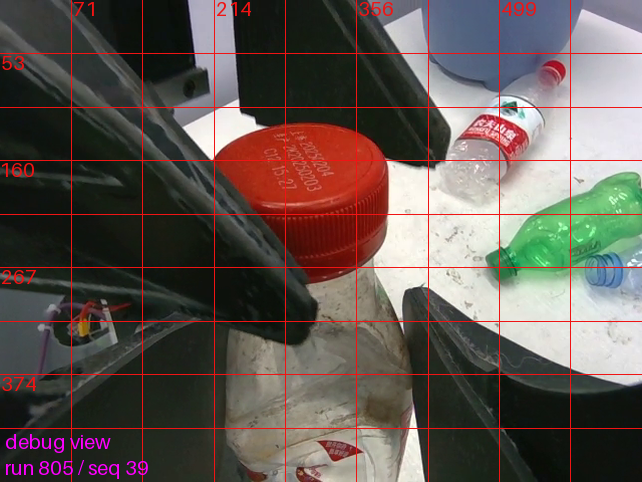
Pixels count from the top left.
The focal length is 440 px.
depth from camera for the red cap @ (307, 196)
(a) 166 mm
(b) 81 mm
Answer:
(b)
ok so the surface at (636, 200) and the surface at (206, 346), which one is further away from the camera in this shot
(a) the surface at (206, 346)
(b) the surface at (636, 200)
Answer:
(b)
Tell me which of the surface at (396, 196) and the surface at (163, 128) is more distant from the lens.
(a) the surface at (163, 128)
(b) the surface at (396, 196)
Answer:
(b)
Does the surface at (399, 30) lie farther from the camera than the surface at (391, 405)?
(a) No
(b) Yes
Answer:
(b)
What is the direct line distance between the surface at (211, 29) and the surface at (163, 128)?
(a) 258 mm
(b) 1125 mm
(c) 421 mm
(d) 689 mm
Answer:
(d)
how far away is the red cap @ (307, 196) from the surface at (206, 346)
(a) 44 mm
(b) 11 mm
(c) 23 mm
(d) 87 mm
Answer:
(a)
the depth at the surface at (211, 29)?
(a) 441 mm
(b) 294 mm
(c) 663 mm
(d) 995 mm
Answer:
(c)
